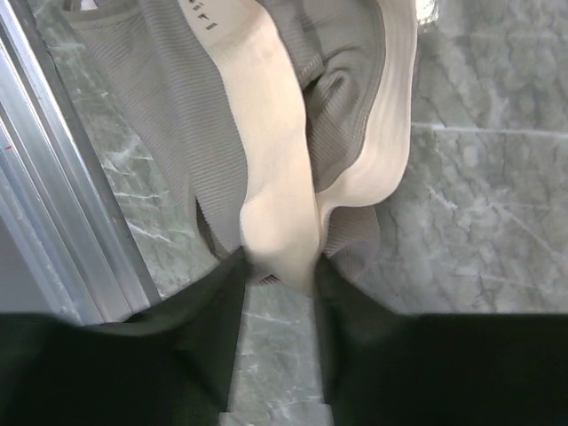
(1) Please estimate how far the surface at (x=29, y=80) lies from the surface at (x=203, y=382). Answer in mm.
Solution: 225
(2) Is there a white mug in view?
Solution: nope
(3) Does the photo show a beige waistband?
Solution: yep
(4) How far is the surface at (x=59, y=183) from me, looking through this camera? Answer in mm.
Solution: 229
